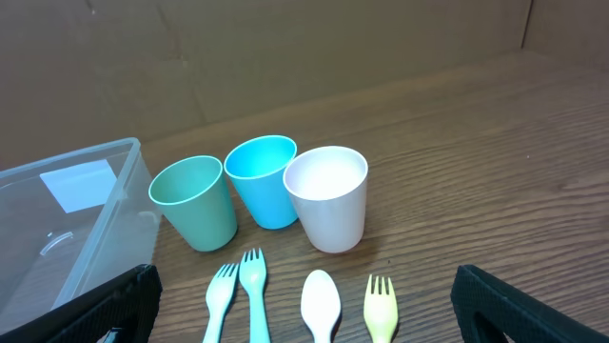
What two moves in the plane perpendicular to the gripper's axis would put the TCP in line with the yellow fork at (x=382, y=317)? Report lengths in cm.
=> 6.0 to the right / 12.7 down
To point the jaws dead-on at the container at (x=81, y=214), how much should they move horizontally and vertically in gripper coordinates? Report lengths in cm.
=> 29.3 to the left / 15.0 down
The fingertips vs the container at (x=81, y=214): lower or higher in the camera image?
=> lower
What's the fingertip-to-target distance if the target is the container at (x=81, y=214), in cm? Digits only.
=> 42.5
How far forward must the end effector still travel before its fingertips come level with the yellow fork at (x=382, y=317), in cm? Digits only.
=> 9.4
